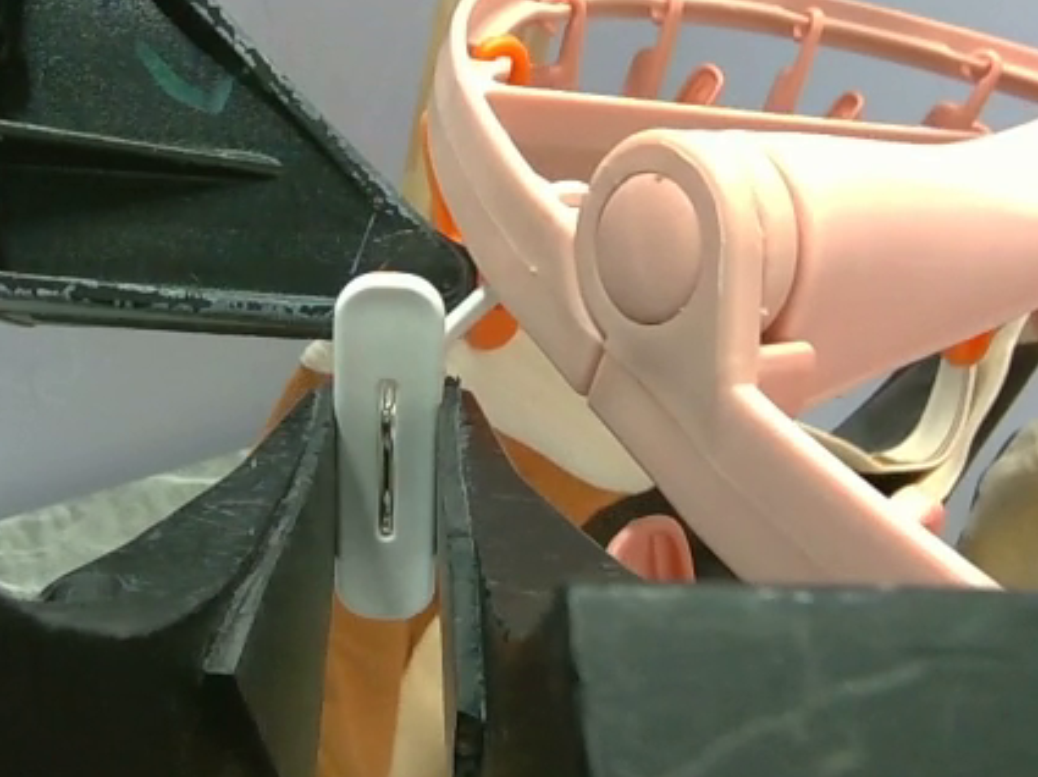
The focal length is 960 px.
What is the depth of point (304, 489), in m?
0.100
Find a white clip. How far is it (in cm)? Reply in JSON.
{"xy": [389, 318], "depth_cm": 13.3}
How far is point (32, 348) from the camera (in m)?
0.539
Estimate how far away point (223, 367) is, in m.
0.619
